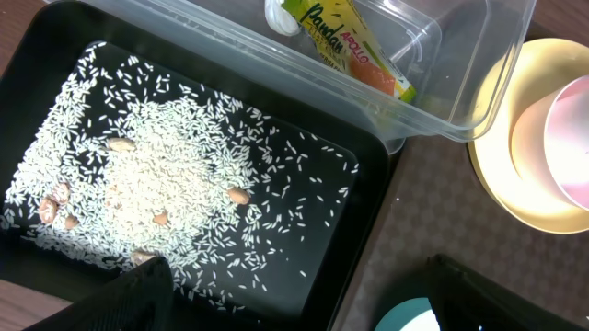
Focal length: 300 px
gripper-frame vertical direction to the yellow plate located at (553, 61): up
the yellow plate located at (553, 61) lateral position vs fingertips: 9.9 inches right
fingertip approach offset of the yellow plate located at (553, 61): 9.2 inches
